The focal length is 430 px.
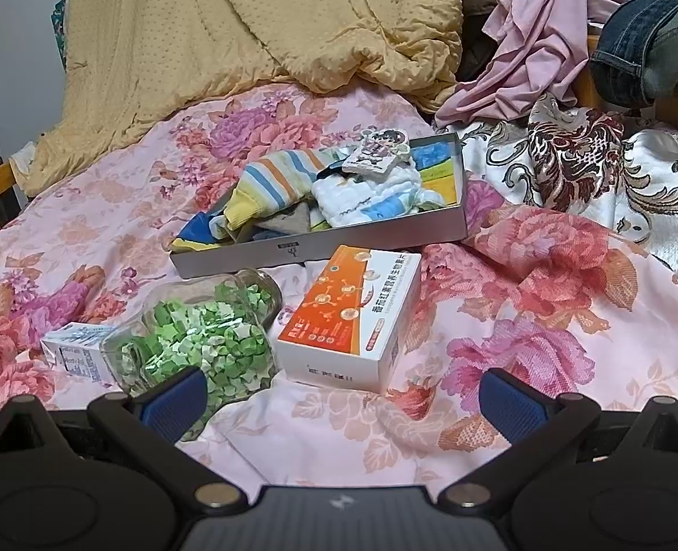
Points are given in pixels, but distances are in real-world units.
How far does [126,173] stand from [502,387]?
0.84 m

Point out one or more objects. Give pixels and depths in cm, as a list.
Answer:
- striped sock (275, 178): 50.3 cm
- small white carton (76, 357): 35.4 cm
- white folded cloth (368, 198): 46.1 cm
- orange-and-white box (355, 317): 31.1 cm
- grey metal tray (246, 256): 47.6 cm

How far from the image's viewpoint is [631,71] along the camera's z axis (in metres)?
0.30

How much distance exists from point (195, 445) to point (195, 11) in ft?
3.40

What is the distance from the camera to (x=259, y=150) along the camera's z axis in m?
0.77

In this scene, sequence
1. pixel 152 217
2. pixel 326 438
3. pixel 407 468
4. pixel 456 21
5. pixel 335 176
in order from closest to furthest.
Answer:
pixel 407 468
pixel 326 438
pixel 335 176
pixel 152 217
pixel 456 21

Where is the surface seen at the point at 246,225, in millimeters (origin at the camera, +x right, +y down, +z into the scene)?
(-109, -58, 493)

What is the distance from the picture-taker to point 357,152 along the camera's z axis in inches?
19.08

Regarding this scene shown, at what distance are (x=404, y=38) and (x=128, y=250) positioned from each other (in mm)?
629

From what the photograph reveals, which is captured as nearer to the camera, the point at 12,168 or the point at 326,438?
the point at 326,438

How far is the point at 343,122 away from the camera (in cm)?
76.6

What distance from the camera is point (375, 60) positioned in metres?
0.73

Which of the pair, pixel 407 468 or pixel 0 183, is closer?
pixel 407 468

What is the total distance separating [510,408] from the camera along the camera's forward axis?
10.4 cm

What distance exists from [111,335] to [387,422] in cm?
24.7

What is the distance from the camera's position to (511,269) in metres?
0.34

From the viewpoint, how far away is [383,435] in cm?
26.2

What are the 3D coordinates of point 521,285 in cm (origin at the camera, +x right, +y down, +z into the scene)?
(14.3, 0.8, 31.4)
